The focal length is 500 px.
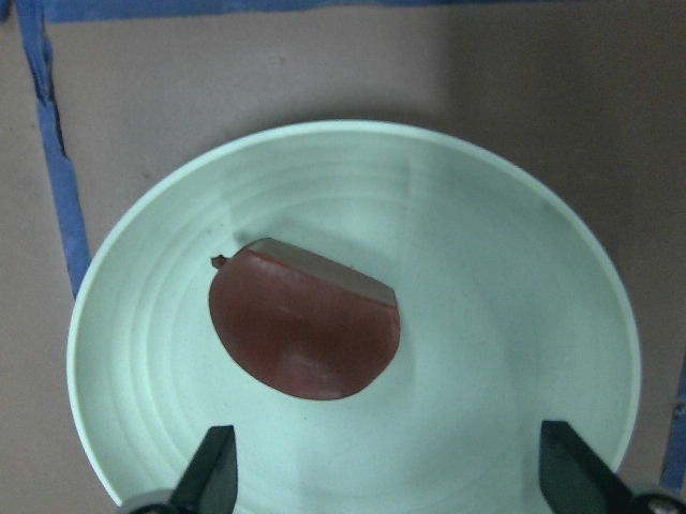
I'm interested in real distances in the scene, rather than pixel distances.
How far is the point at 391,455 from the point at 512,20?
17.0 centimetres

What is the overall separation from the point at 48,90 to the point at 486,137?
6.04 inches

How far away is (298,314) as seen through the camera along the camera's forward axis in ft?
0.494

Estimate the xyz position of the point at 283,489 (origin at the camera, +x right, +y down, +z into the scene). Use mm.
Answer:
(-27, 99, 213)

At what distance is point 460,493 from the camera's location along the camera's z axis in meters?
0.209

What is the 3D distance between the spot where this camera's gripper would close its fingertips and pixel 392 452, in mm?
52

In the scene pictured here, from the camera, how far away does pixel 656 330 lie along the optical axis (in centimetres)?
19.1

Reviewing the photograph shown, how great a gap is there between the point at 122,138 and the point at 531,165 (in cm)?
14.5

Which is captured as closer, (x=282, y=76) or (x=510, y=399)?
(x=282, y=76)

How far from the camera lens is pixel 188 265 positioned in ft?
0.604

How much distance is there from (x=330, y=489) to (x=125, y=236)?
0.439 feet

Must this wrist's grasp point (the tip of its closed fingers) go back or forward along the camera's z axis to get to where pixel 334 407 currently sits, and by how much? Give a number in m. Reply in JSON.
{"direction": "forward", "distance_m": 0.042}

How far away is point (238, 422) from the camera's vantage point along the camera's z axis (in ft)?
0.676

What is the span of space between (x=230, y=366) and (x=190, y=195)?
2.89 inches

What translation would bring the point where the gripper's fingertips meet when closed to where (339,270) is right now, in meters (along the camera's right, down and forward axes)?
(-0.015, -0.053, 0.014)

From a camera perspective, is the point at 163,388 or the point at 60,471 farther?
the point at 60,471

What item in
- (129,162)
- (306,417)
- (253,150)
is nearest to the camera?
(253,150)

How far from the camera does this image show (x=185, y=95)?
17.2 centimetres

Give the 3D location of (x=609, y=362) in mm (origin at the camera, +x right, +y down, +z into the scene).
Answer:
(91, 36, 171)

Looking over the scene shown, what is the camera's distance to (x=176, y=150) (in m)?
0.178

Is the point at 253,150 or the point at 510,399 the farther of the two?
the point at 510,399

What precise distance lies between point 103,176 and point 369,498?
6.58 inches

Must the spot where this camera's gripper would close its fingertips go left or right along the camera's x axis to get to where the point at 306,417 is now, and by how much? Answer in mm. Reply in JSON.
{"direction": "left", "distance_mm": 29}

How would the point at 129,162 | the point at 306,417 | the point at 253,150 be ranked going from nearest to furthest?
the point at 253,150 → the point at 129,162 → the point at 306,417

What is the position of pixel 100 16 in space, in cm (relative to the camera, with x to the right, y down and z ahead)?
(-8.2, -8.1, 16.5)

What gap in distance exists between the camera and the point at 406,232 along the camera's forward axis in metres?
0.180

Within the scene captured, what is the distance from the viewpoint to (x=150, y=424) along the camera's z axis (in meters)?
0.200
